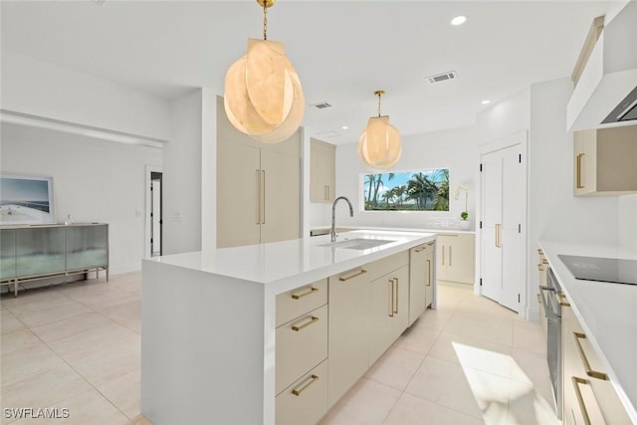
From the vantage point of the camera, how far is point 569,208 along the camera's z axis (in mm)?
3031

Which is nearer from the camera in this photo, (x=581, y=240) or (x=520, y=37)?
(x=520, y=37)

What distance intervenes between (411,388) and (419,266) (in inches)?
52.1

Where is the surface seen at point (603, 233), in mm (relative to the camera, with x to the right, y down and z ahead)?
(2714, 199, 2820)

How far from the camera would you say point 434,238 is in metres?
3.50

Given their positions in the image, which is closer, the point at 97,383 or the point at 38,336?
the point at 97,383

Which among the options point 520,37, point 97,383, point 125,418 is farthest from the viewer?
point 520,37

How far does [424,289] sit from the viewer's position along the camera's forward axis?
10.6ft

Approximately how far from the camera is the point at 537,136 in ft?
10.5

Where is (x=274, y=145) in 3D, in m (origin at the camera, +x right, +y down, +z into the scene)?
(-0.66, -0.99, 4.39)

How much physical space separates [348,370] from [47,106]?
3534 mm

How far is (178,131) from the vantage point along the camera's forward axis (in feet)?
12.1

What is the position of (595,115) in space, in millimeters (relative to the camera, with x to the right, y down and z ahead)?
(1199, -418, 1282)

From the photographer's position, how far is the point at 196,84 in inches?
130

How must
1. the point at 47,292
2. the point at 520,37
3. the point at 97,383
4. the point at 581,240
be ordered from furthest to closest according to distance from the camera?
the point at 47,292
the point at 581,240
the point at 520,37
the point at 97,383

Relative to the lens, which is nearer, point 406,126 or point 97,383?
point 97,383

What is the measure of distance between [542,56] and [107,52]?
391 cm

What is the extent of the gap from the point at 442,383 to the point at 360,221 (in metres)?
4.49

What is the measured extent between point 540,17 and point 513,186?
6.24ft

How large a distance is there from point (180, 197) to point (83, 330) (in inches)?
64.5

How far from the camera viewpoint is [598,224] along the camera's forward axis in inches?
112

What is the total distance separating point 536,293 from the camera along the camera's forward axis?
3248 mm

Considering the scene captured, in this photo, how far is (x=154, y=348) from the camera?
1580 millimetres
